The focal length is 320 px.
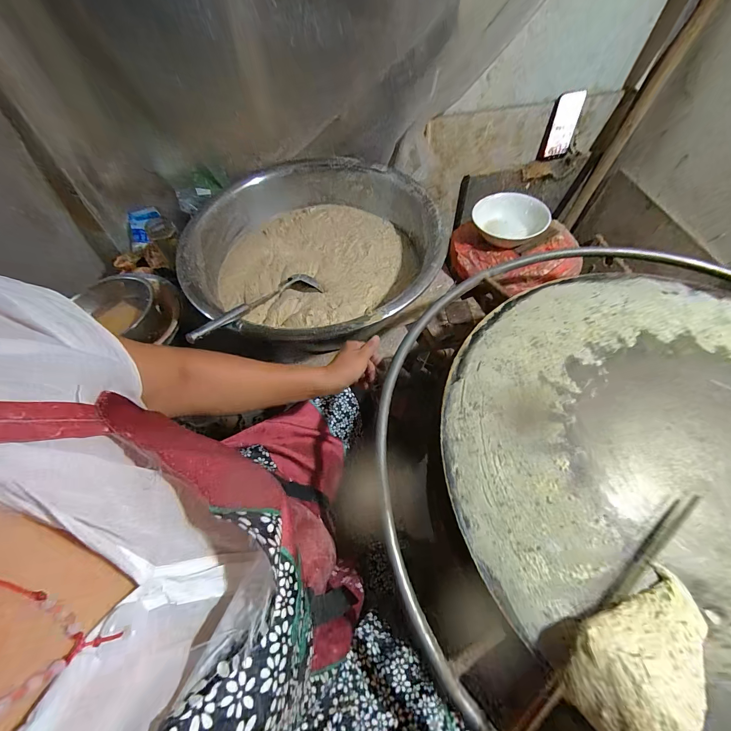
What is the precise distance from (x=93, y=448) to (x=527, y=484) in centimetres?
43.8

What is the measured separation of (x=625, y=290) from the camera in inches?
21.95

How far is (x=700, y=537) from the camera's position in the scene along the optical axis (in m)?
0.366

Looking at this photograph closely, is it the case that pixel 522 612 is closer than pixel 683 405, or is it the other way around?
pixel 522 612

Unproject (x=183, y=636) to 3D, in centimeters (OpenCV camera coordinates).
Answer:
(-10.8, 16.1, 19.0)

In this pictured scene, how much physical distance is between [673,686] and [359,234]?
927 millimetres

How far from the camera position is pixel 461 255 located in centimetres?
84.4

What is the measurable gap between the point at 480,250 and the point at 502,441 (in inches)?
23.03

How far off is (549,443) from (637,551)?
139mm

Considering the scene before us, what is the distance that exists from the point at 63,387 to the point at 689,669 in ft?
1.785

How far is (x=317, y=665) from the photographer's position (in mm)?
359

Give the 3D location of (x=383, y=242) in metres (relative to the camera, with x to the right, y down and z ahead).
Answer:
(0.048, -0.332, 0.866)

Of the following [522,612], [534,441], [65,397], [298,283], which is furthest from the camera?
[298,283]

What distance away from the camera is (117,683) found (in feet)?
0.514

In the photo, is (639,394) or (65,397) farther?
(639,394)

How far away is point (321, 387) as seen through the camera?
0.482 meters

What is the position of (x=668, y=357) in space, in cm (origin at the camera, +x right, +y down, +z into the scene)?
(45.8, -1.1, 48.5)

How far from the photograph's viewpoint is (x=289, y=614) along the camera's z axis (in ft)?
0.745

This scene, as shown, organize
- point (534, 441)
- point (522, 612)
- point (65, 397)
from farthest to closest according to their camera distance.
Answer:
point (534, 441)
point (522, 612)
point (65, 397)

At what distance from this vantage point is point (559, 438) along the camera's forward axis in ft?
1.428

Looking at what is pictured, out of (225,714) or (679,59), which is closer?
(225,714)

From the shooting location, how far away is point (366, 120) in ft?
2.761
